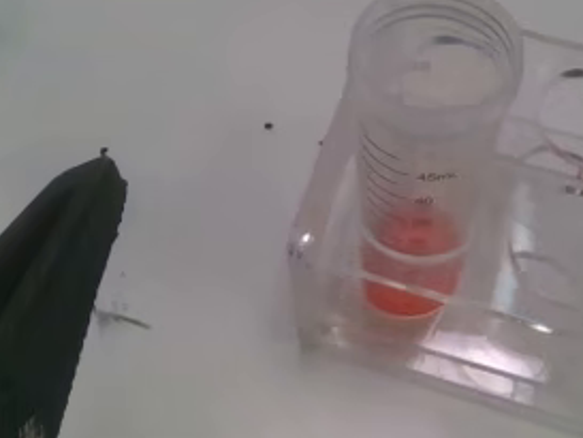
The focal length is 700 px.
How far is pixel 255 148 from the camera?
0.250 m

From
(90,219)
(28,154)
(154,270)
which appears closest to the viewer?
(90,219)

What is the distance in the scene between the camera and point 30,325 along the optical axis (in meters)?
0.090

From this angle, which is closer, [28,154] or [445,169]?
[445,169]

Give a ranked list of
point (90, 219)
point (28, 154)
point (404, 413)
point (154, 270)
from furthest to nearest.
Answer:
1. point (28, 154)
2. point (154, 270)
3. point (404, 413)
4. point (90, 219)

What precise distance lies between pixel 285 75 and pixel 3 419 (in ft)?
0.654

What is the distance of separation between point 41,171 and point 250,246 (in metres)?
0.081

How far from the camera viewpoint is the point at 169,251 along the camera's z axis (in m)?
0.234

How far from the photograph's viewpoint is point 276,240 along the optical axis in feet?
0.768

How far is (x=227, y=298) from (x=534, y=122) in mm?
110

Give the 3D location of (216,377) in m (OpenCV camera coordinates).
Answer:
(-0.023, 0.049, 0.215)

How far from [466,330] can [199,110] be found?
12.4 centimetres

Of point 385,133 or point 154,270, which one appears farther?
point 154,270

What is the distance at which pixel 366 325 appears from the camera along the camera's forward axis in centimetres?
21.5

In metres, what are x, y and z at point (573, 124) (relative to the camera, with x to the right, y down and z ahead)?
(0.072, -0.024, 0.172)

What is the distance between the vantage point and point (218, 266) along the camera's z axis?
231 millimetres

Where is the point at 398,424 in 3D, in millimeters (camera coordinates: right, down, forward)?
(32, 61, 205)

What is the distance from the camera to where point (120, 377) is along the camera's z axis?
0.217 m

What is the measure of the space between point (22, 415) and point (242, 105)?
18.3cm

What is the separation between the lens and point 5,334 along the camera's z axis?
0.281 ft

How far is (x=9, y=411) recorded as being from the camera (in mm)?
84

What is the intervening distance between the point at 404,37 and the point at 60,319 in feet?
0.248

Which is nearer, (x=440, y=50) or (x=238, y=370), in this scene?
(x=440, y=50)
